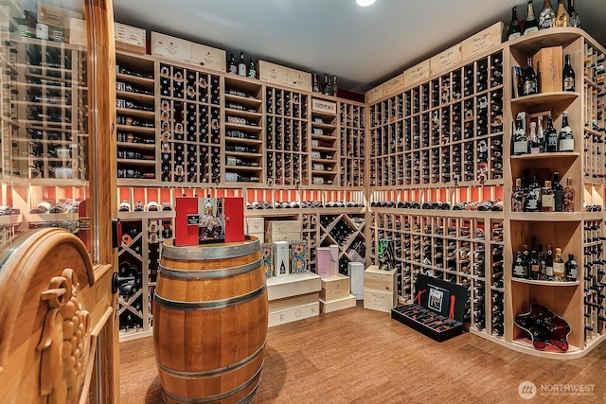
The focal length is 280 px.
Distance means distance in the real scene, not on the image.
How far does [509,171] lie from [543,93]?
2.45 ft

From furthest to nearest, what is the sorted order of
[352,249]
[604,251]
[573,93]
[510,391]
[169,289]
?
[352,249] → [604,251] → [573,93] → [510,391] → [169,289]

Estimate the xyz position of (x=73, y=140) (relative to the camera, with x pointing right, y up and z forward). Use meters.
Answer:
(-0.80, 0.22, 0.98)

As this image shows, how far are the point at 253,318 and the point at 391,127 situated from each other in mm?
3374

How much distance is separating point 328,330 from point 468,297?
5.03 feet

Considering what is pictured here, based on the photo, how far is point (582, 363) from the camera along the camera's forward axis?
2.40m

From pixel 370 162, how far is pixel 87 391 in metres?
4.21

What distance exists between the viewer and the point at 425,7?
2674mm

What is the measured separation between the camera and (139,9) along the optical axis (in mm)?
2742

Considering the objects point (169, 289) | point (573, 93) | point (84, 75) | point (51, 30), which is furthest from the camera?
point (573, 93)

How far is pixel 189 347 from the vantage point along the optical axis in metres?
1.57

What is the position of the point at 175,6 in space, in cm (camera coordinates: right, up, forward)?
(-121, 187, 267)

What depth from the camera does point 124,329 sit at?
114 inches

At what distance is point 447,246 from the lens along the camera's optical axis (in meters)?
3.25

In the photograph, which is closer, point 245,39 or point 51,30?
point 51,30

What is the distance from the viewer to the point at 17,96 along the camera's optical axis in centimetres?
65

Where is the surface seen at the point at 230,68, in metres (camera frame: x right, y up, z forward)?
(-0.91, 1.67, 3.52)

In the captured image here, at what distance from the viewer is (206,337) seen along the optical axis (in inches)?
61.9

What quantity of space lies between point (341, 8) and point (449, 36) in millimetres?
1397

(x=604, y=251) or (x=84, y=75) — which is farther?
(x=604, y=251)

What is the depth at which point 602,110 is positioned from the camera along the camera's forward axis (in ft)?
9.52

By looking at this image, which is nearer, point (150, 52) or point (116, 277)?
point (116, 277)

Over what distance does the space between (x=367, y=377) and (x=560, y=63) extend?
3.23m
